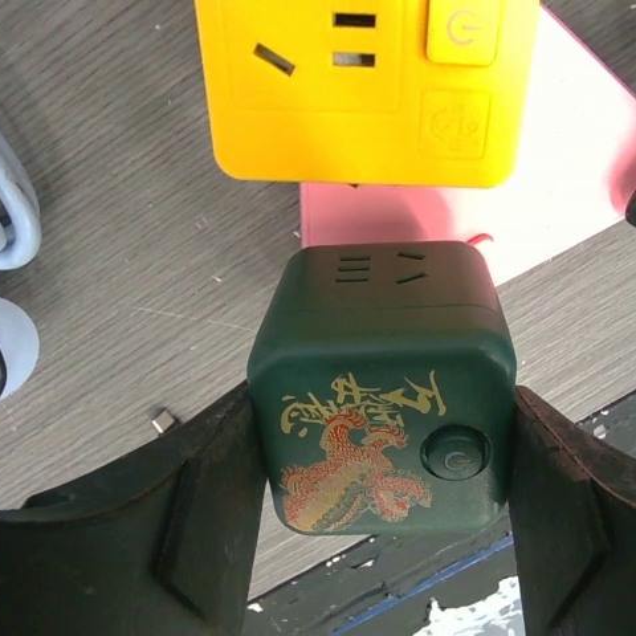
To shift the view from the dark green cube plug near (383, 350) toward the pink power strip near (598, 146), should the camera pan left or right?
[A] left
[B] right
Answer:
B
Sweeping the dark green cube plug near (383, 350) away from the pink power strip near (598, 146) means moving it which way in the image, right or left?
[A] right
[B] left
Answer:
B
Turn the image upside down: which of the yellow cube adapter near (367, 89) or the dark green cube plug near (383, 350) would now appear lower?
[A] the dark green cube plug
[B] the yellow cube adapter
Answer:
B
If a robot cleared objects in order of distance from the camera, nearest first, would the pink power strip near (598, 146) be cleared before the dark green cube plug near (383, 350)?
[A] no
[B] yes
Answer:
A
